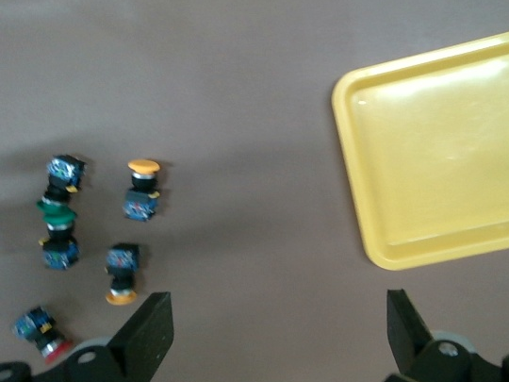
To end up at the yellow tray located at <472, 141>, should the yellow button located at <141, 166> be nudged left or right?
right
Does forward motion of 13 centimeters put the gripper's fingertips on the far side of the point level with the yellow tray located at <472, 141>?
no
